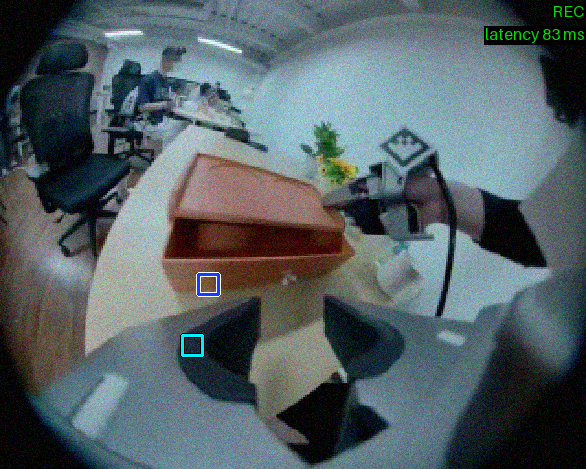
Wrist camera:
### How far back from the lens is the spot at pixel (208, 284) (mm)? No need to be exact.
In this image, the depth of the spot at pixel (208, 284) is roughly 125 millimeters.

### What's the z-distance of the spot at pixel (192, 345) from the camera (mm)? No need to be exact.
The spot at pixel (192, 345) lies at roughly 34 millimeters from the camera.

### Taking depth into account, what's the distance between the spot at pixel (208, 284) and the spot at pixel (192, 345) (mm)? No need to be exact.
The spot at pixel (192, 345) lies at a distance from the spot at pixel (208, 284) of about 105 millimeters.

